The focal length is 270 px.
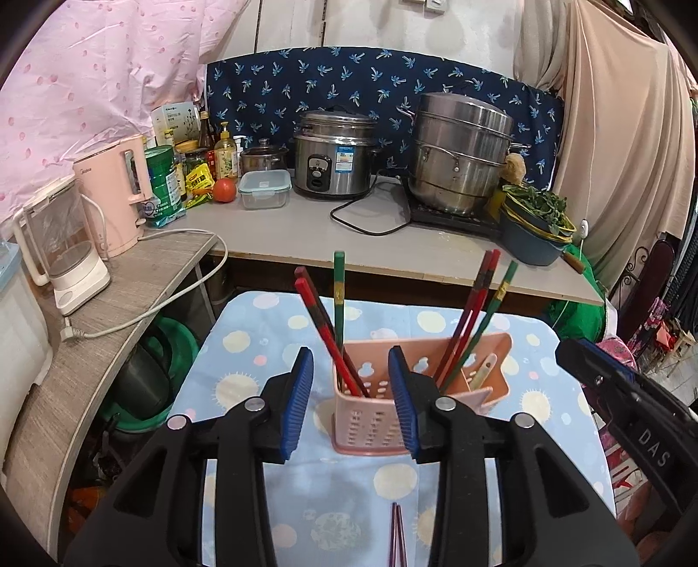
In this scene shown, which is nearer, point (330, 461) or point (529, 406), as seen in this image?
point (330, 461)

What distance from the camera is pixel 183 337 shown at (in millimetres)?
583

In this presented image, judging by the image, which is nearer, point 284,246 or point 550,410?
point 550,410

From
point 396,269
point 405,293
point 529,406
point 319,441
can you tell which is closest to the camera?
point 319,441

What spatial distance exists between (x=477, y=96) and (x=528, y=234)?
1.952 ft

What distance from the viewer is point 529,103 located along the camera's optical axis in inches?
26.74

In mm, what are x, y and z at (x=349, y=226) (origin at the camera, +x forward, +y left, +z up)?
(641, 1, 136)

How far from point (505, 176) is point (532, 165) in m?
0.227

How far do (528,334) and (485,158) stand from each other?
435 millimetres

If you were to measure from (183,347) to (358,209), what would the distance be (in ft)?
2.008

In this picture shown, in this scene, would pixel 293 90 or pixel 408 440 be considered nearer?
pixel 408 440

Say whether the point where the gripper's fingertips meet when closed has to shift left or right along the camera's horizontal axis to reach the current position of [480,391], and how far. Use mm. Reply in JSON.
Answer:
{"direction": "right", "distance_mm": 112}

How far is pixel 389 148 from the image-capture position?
37.11 inches

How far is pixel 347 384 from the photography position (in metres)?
0.226

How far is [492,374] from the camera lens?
264 millimetres

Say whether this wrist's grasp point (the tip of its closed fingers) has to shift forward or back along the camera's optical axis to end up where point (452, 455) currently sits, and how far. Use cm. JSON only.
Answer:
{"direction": "back", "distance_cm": 7.5}

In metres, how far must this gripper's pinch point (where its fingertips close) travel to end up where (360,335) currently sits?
0.306

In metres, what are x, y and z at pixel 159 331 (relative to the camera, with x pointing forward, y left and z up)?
(0.510, 0.448, -0.115)

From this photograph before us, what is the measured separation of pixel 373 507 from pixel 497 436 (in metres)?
0.257

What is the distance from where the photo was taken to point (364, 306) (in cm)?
48.7

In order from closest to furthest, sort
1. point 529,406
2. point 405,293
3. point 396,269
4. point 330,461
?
1. point 330,461
2. point 529,406
3. point 396,269
4. point 405,293

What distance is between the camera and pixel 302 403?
0.094 metres

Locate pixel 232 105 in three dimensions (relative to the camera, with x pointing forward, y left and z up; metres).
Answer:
(0.844, 0.480, 0.725)

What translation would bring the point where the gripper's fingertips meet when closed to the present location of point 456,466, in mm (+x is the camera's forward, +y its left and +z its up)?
(-80, -26, -11)

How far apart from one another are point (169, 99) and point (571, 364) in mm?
1203

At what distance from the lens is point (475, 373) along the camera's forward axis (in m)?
0.282

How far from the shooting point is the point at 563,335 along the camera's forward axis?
715 mm
